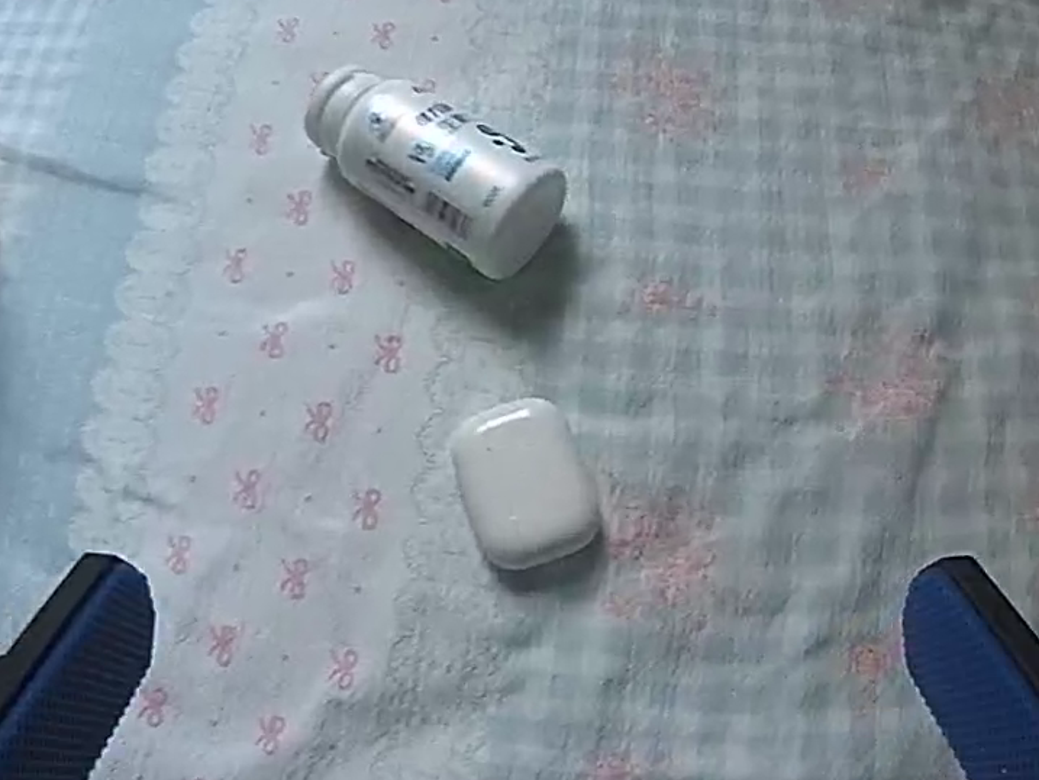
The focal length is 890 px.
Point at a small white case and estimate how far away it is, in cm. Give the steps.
Position in the image: (533, 508)
Edge pixels: (497, 408), (552, 560)
Size in pixels = √((552 − 497)² + (560 − 408)²) = 162 px
Real size ≈ 5.7 cm
Distance = focal length × real size ÷ size in pixels = 890 × 5.7 ÷ 162 = 31.3 cm
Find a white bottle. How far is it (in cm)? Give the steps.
Position in the image: (461, 180)
Edge pixels: (397, 214), (464, 114)
Size in pixels = √((464 − 397)² + (214 − 114)²) = 120 px
Real size ≈ 4.5 cm
Distance = focal length × real size ÷ size in pixels = 890 × 4.5 ÷ 120 = 33.4 cm
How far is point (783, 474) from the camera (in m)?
0.310
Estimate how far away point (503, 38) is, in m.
0.391
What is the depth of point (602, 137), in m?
0.369
